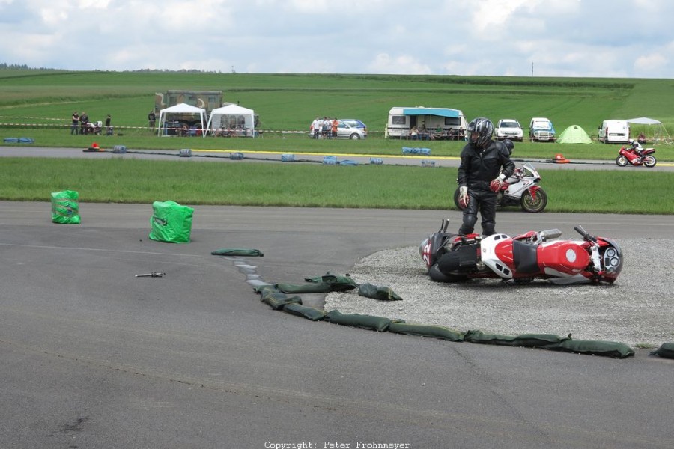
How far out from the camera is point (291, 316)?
8.55 m

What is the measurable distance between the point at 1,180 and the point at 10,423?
70.1 feet

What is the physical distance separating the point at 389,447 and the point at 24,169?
25.4 m

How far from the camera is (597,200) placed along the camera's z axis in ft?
73.2

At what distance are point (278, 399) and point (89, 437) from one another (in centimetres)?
132

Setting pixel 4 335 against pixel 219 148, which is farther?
pixel 219 148

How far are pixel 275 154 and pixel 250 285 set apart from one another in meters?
29.3

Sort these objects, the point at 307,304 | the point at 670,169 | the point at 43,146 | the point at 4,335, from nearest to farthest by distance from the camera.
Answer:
the point at 4,335, the point at 307,304, the point at 670,169, the point at 43,146

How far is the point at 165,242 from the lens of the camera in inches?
545

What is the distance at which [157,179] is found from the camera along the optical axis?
25.7 meters

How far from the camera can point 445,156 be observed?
1556 inches

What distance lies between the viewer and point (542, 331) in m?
8.08

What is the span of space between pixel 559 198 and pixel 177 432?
754 inches

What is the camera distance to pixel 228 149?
41.1 meters

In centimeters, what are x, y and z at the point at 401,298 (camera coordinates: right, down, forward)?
(75, 86, 965)

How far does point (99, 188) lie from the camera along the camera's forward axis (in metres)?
23.6

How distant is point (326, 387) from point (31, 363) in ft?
7.83

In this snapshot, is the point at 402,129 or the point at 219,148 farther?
the point at 402,129

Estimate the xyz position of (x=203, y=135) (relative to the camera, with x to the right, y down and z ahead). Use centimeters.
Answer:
(-824, -547, 5122)

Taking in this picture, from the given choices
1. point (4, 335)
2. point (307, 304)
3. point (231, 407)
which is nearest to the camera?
point (231, 407)

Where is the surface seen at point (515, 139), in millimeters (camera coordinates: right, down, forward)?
(11487, -5466, 53469)

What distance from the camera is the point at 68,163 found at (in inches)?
1181

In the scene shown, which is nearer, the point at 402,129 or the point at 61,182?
the point at 61,182
